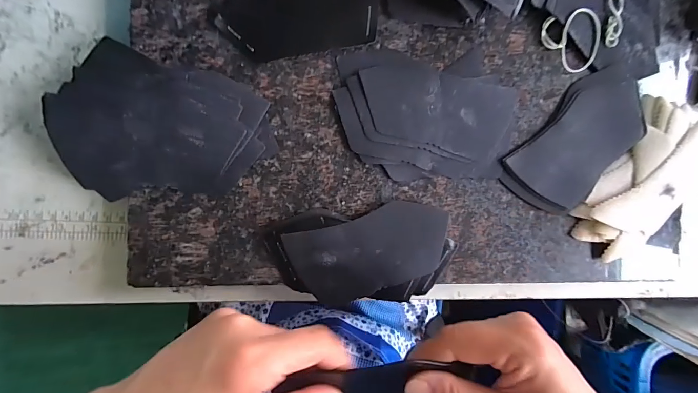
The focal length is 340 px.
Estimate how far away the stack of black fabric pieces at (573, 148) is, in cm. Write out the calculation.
Edges: (635, 80), (523, 200)
True size ≈ 14.8 cm
Size in the image = √((635 - 523)² + (200 - 80)²) = 164 px
Depth = focal length · true size / size in the image = 340 · 14.8 / 164 = 30.7 cm
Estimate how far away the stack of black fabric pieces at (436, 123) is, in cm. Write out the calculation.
Edges: (333, 98), (517, 98)
True size ≈ 15.7 cm
Size in the image = 517 - 333 = 184 px
Depth = focal length · true size / size in the image = 340 · 15.7 / 184 = 29.0 cm
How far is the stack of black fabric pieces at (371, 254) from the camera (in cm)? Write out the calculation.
Edges: (276, 264), (455, 244)
True size ≈ 15.0 cm
Size in the image = √((455 - 276)² + (264 - 244)²) = 180 px
Depth = focal length · true size / size in the image = 340 · 15.0 / 180 = 28.3 cm
